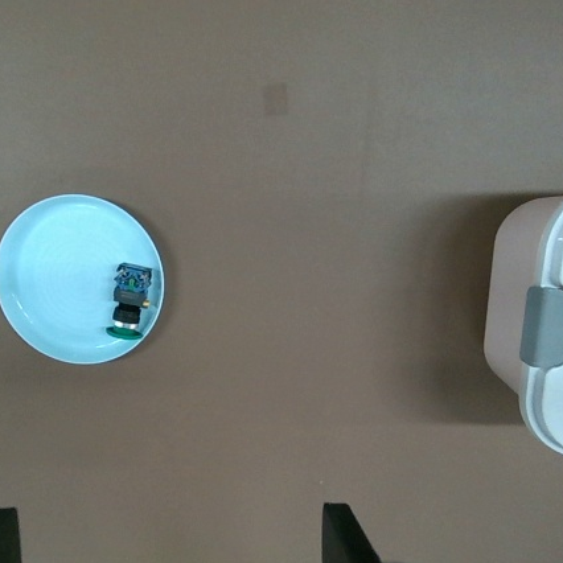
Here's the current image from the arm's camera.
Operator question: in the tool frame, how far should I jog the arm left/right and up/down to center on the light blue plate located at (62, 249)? Left by 5.8 inches, up by 4.1 inches.
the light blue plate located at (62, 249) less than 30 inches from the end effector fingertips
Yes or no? Yes.
